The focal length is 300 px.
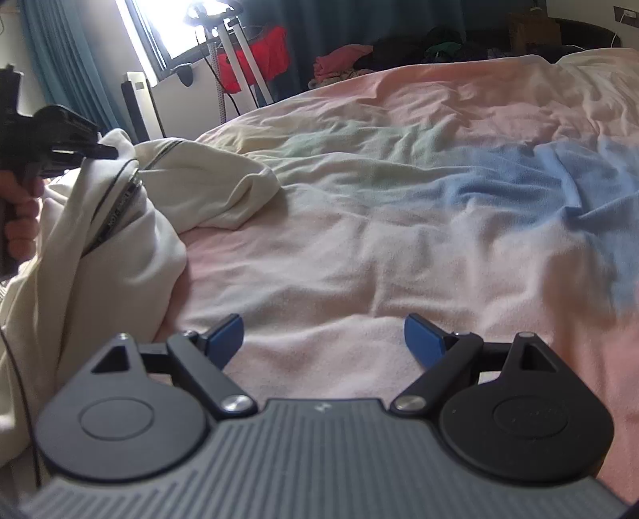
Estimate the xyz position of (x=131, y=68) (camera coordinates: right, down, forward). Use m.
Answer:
(-1.130, -1.054, 1.225)

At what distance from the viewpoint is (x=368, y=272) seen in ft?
0.674

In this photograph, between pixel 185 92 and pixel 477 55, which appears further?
pixel 185 92

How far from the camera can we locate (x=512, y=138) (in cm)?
28.5

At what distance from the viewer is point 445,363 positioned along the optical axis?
0.074 m

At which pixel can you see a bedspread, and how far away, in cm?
(400,224), 23.9 cm

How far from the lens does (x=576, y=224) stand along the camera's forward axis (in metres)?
0.166

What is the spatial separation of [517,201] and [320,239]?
6.88 inches

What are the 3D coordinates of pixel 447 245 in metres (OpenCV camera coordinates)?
(0.089, -0.002, 0.204)

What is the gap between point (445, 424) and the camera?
0.156ft

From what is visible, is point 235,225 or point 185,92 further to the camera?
point 185,92

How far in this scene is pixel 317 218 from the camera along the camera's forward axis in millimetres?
274

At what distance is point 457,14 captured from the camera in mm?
1058

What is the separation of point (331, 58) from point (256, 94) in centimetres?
37.4

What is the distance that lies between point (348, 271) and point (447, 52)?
1.159 m

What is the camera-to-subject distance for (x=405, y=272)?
196 mm

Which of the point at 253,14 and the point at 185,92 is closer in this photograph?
the point at 253,14

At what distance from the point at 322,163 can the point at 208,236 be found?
0.155 m
